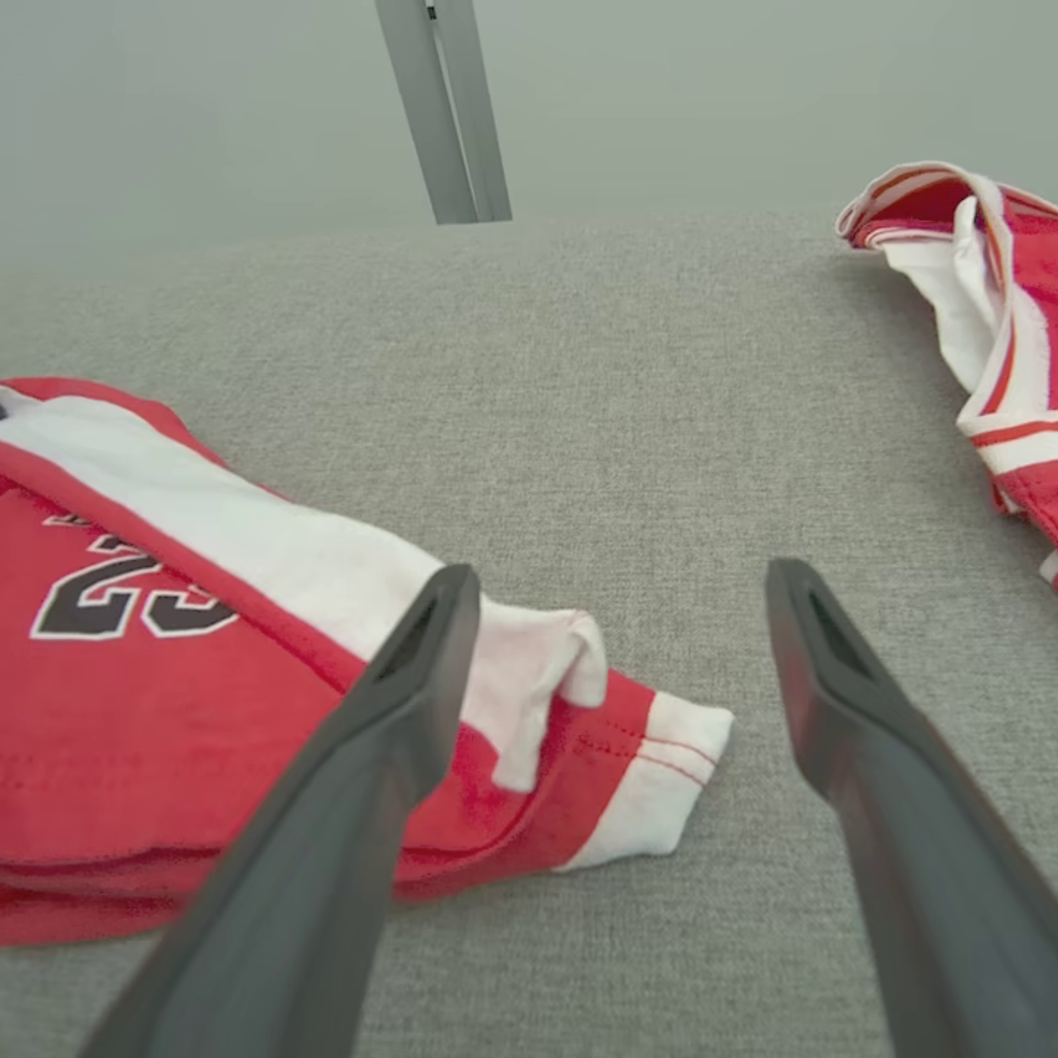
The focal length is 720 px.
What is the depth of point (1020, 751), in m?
0.15
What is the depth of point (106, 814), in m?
0.12
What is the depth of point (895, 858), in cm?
6.7
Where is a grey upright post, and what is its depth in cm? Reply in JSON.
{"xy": [441, 102], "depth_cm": 60.9}
